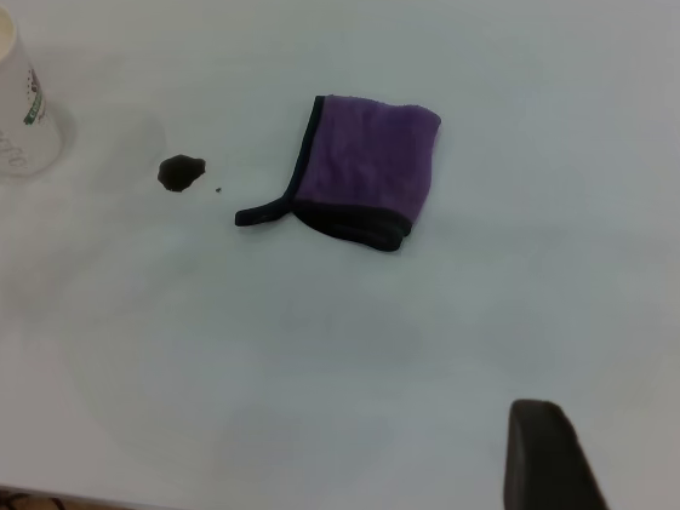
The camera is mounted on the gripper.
Input: What depth would a depth sensor at the camera report for the rag seen at (365, 170)? In inches, please.
Output: approximately 22.8 inches
Input: what depth is the stain seen at (182, 172) at
In inches, please.
Output: approximately 24.2 inches
Input: The surface at (525, 179) — depth? In inches, please.
Output: approximately 22.9 inches
Input: Does the surface at (141, 325) lie farther from the camera than the surface at (615, 4)? Reply YES or NO.
Output: NO
